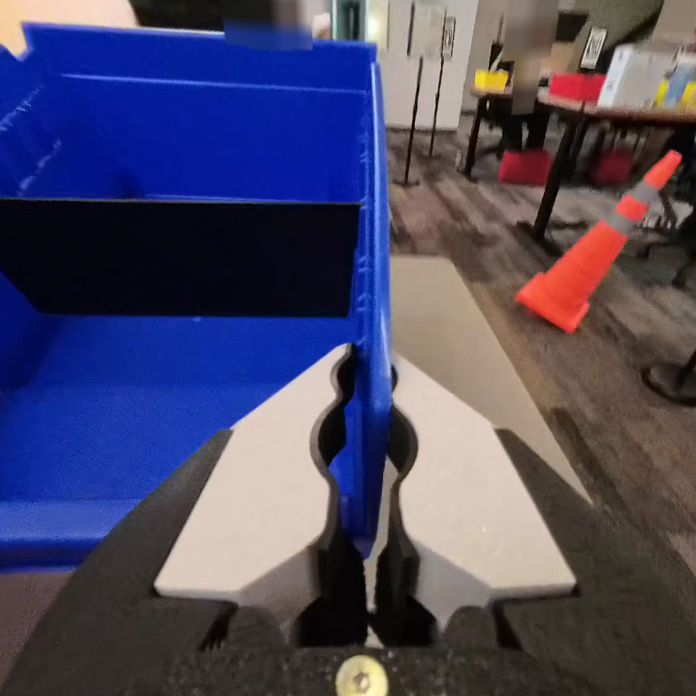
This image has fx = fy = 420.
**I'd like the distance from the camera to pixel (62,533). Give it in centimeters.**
12.6 centimeters.

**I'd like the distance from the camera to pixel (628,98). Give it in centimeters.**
214.7 centimeters.

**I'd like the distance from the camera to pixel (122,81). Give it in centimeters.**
29.9 centimeters.

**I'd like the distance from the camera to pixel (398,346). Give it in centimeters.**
48.8 centimeters.

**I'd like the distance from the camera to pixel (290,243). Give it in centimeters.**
22.2 centimeters.

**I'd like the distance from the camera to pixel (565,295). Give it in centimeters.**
183.3 centimeters.

